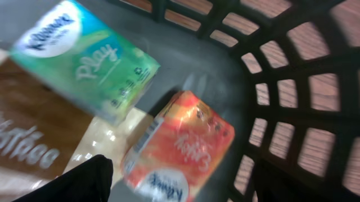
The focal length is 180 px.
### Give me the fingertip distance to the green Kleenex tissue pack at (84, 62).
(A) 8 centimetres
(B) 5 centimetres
A

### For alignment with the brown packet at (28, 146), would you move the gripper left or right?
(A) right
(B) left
B

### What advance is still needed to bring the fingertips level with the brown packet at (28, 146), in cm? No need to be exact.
2 centimetres

